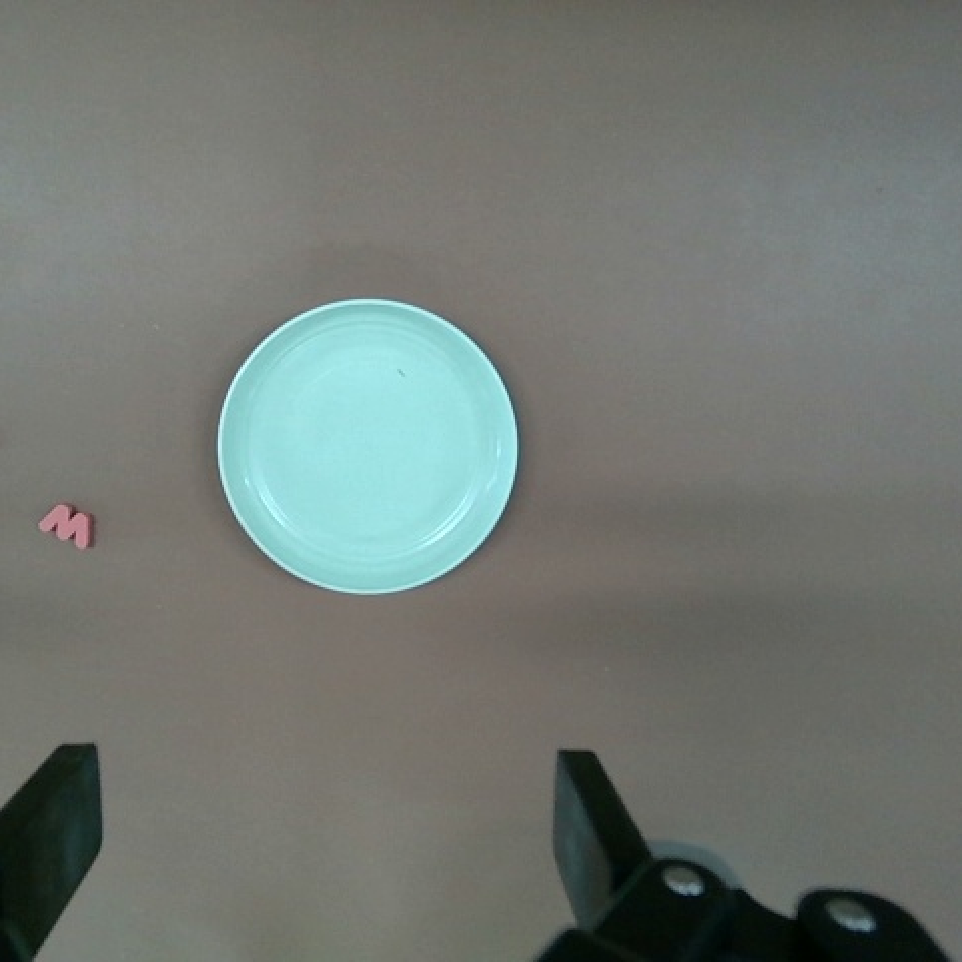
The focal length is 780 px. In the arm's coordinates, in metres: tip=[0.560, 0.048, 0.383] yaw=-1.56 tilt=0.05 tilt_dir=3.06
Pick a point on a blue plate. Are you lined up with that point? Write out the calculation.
Blue plate: pixel (369, 435)
Going straight down, the gripper lands at: (367, 477)
Error right in the picture ≈ 0.002 m
Error up in the picture ≈ 0.029 m
Picture right, in the arm's axes = (cos(yaw), sin(yaw)) = (cos(-1.56), sin(-1.56)) = (0.011, -1.000)
Picture up, in the arm's axes = (-sin(yaw), cos(yaw)) = (1.000, 0.011)
Move = error right × picture right + error up × picture up = 0.002 × (0.011, -1.000) + 0.029 × (1.000, 0.011) = (0.029, -0.002) m
New position = tip + move = (0.560, 0.048) + (0.029, -0.002) = (0.589, 0.046) m
Distance to move = √(0.029² + (-0.002)²) = 0.029 m
Lined up (within 0.02 m)? 0.029 ≥ 0.02, so no
